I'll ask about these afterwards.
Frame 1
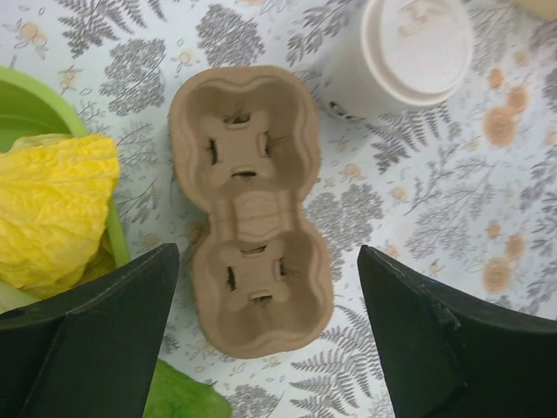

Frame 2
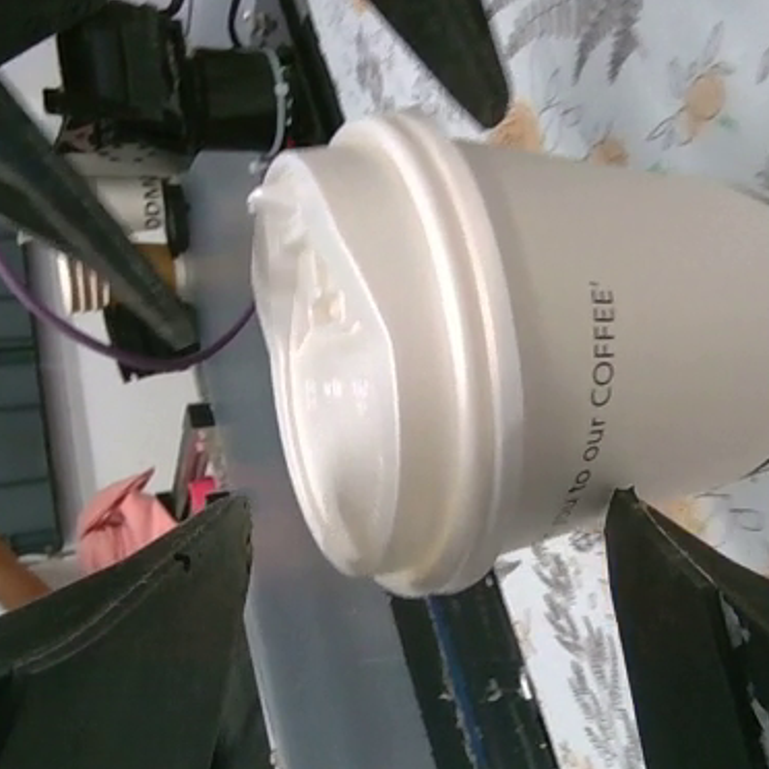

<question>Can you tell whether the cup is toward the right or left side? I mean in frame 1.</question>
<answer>right</answer>
